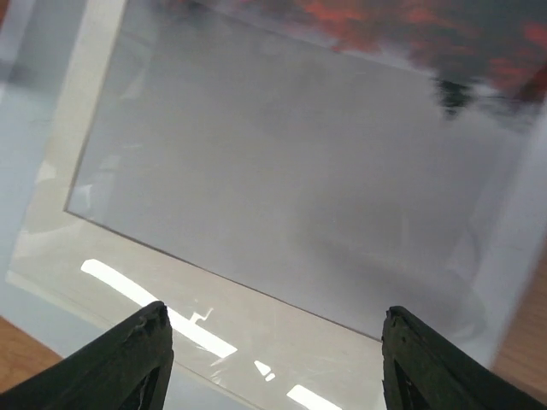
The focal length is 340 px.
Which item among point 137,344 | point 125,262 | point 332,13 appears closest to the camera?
point 137,344

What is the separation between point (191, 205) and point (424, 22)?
0.13 m

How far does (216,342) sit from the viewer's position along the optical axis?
0.518 feet

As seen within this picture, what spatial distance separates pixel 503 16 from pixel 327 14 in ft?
0.23

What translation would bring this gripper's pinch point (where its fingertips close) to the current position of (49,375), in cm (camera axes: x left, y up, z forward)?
(4.0, 0.3, -3.9)

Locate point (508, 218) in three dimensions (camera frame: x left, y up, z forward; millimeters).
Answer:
(-92, -6, 129)

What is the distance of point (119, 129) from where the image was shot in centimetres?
17.9

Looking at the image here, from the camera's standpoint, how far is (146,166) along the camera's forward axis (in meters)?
0.17

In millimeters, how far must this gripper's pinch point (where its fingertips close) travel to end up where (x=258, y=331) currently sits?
63

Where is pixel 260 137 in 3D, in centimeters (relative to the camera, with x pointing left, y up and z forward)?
(0.6, 3.1, 15.8)

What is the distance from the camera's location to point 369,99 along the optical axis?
14.5 cm

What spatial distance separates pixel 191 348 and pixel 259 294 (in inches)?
1.75

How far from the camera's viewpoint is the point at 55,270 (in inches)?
7.31

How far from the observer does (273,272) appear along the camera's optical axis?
0.501 feet

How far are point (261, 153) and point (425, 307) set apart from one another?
0.316ft

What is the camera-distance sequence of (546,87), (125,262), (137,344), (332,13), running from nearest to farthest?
(137,344) < (546,87) < (332,13) < (125,262)

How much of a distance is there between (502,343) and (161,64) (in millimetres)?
200

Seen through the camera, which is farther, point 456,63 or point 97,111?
point 97,111

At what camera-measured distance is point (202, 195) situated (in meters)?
0.16

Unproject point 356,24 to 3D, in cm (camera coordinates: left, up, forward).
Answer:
(-3.7, 8.0, 14.8)

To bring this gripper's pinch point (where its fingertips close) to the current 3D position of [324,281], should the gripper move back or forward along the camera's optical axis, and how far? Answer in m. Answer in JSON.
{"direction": "forward", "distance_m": 0.051}

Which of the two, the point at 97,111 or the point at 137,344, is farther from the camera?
the point at 97,111

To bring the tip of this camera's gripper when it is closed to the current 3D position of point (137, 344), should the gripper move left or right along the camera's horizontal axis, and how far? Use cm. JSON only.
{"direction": "left", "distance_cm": 3.2}

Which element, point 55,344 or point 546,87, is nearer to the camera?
point 546,87

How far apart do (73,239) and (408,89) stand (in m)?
0.19

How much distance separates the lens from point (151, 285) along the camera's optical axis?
0.17 m

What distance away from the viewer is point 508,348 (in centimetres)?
12.7
